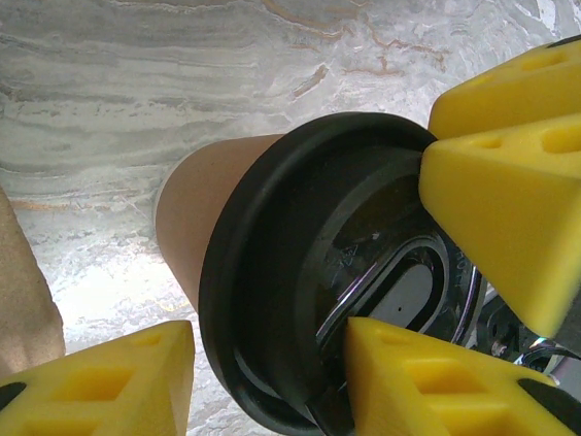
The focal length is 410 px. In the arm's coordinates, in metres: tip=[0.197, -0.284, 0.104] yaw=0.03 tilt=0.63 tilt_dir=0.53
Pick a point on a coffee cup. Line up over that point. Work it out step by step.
Coffee cup: at (271, 252)
Spot straight below the gripper: (266, 341)
Offset right in the image: about -0.001 m
Offset up in the image: about 0.022 m
Image right, in the arm's axes = (cos(yaw), sin(yaw)) = (cos(0.03), sin(0.03)) = (1.000, 0.030)
Image up, in the arm's axes = (-sin(yaw), cos(yaw)) = (-0.030, 1.000)
Move = offset right * image right + offset up * image up = -0.001 * (1.000, 0.030) + 0.022 * (-0.030, 1.000) = (-0.002, 0.022) m
Target = tip + move = (0.197, -0.284) + (-0.002, 0.022) = (0.195, -0.262) m
Length of the move = sqrt((-0.002)^2 + 0.022^2) = 0.022 m
Already lined up (within 0.02 m)? 0.022 >= 0.02, so no
